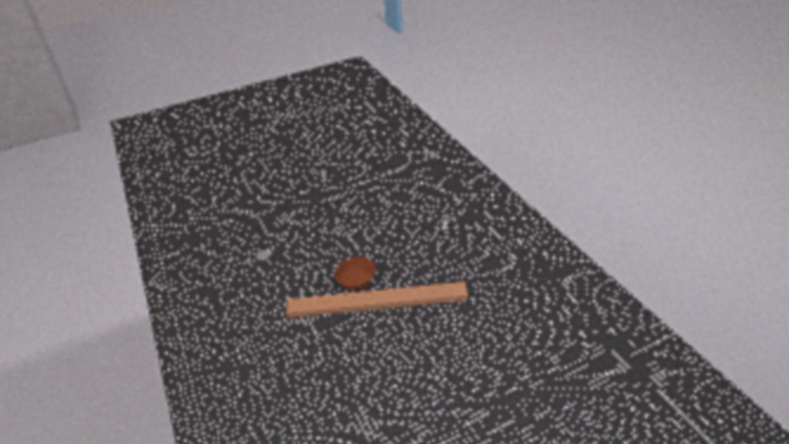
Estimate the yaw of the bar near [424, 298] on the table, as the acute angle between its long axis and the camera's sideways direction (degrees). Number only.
3

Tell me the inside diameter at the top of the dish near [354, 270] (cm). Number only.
6.3

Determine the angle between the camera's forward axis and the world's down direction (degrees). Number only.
51

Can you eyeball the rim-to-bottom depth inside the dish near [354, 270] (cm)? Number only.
1.6

